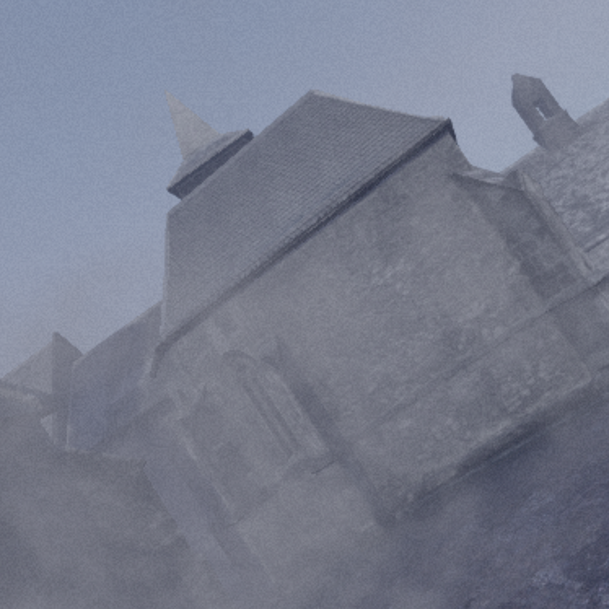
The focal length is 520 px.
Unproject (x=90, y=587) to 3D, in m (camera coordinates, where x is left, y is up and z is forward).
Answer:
(4.18, -5.66, 10.93)

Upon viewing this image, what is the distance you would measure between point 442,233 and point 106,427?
51.9 feet

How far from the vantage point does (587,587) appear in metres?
5.62

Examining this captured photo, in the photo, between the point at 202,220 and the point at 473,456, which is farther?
the point at 202,220

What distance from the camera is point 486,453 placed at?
41.0 ft

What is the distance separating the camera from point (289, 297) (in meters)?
14.6

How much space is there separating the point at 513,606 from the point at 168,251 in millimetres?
15192

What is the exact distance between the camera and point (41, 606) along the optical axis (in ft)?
32.4

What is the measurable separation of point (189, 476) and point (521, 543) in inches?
481

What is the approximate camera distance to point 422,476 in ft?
43.4

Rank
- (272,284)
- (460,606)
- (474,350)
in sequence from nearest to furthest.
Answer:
(460,606)
(474,350)
(272,284)

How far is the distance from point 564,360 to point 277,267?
7.89m

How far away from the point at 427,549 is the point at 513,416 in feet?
13.8

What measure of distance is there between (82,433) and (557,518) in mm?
19787

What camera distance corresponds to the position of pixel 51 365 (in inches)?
1024

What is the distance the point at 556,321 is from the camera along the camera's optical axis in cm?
1180

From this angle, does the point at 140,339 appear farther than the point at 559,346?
Yes

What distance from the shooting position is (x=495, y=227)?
12.4m

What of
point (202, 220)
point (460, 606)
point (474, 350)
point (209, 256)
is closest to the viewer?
point (460, 606)

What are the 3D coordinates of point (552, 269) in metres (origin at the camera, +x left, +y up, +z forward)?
(-5.81, 0.82, 11.46)

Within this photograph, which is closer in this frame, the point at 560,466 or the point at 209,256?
the point at 560,466

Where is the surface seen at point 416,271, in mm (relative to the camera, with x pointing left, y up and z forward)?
(-2934, 853, 13218)

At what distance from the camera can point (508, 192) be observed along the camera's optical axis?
38.1 feet
